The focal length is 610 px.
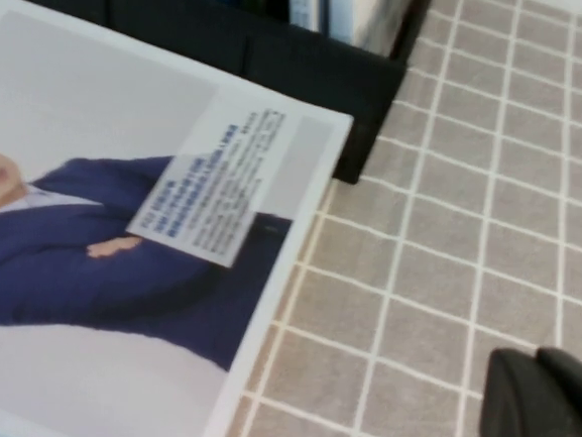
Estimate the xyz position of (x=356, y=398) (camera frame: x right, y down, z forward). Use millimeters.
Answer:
(32, 88, 298)

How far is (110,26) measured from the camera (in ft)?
1.136

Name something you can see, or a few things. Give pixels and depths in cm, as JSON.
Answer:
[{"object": "stand", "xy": [301, 60], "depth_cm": 32.0}]

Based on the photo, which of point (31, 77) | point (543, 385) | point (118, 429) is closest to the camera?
point (543, 385)

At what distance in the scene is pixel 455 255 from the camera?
1.191 feet

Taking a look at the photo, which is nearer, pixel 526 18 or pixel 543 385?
pixel 543 385

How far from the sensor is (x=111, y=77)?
1.066 ft

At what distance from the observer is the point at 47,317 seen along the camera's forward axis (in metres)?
0.246

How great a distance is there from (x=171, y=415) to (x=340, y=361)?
102 millimetres

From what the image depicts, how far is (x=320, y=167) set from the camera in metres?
0.321

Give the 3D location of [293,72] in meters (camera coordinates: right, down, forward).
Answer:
(0.001, -0.078, 0.328)

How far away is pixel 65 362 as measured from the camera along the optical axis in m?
0.237

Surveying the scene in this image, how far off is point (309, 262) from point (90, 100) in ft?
0.469

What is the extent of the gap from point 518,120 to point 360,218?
0.535 ft

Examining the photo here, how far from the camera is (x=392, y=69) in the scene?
12.07 inches

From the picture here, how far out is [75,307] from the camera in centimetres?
25.1

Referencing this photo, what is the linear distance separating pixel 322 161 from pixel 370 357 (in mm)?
105

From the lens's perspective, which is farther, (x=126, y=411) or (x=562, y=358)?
(x=126, y=411)
